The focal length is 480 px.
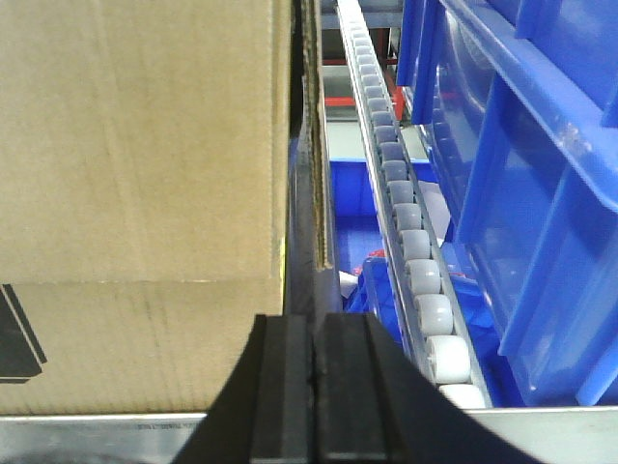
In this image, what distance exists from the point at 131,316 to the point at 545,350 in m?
0.218

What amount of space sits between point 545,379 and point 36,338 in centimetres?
26.9

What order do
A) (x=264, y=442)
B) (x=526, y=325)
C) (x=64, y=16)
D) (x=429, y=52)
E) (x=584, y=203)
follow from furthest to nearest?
(x=429, y=52), (x=526, y=325), (x=584, y=203), (x=64, y=16), (x=264, y=442)

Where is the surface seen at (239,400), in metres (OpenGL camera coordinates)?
(-0.011, -0.031, -0.080)

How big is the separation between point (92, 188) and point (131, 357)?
0.113 m

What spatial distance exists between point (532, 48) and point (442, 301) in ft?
0.621

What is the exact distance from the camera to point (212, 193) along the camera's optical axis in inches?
6.59

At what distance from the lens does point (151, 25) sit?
140 mm

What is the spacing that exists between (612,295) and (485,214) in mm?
151

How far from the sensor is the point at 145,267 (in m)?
0.183

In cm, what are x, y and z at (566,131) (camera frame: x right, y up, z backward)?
(10.7, 3.5, -20.1)

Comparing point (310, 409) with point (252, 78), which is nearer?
point (310, 409)

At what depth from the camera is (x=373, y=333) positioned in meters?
0.098

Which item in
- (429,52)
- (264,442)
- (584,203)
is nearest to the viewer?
(264,442)

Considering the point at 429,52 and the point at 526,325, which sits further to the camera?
the point at 429,52

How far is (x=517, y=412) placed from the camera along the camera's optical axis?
0.272 m

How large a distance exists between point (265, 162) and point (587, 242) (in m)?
0.157

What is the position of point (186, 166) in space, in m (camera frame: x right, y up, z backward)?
(-0.041, 0.017, -0.162)

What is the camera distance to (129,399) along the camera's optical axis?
26.2 centimetres

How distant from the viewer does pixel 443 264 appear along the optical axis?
15.75 inches

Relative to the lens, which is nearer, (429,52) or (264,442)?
(264,442)

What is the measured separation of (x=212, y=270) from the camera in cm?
18.4

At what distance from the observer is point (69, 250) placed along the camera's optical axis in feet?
0.590
